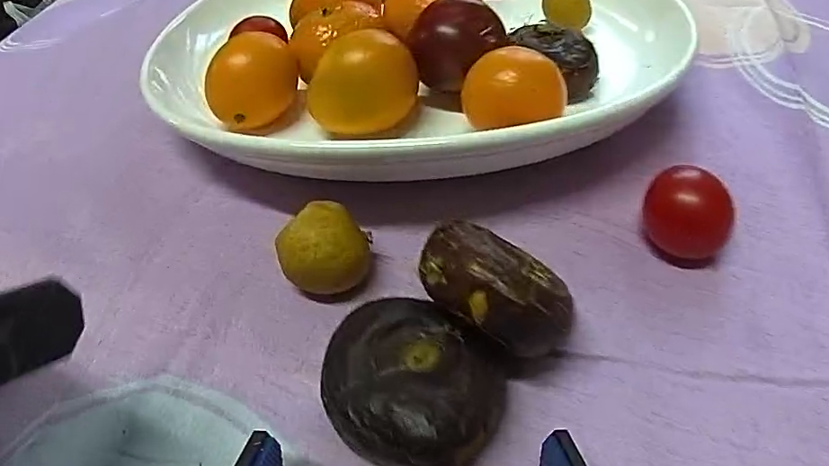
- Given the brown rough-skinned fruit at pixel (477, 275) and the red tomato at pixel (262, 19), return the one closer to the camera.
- the brown rough-skinned fruit
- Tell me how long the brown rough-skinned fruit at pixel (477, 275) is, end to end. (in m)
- about 0.039 metres
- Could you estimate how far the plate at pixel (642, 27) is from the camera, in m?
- about 0.227 metres
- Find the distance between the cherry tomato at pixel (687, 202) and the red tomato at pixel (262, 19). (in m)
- about 0.200 metres
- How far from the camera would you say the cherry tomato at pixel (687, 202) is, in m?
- about 0.150 metres
